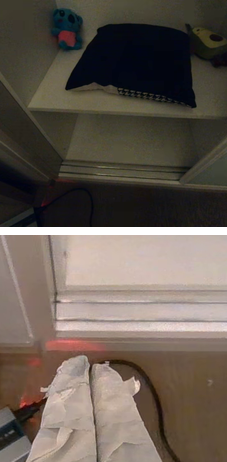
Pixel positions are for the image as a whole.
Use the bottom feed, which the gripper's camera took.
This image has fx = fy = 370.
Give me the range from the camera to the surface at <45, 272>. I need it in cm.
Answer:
55.2cm.
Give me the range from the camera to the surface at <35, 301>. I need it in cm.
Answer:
61.3cm.
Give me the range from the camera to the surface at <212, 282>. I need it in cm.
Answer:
80.2cm.
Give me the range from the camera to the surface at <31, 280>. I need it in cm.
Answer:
56.3cm.
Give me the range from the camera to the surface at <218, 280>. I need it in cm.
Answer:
80.6cm.
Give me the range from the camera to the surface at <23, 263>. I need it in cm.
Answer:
52.4cm.
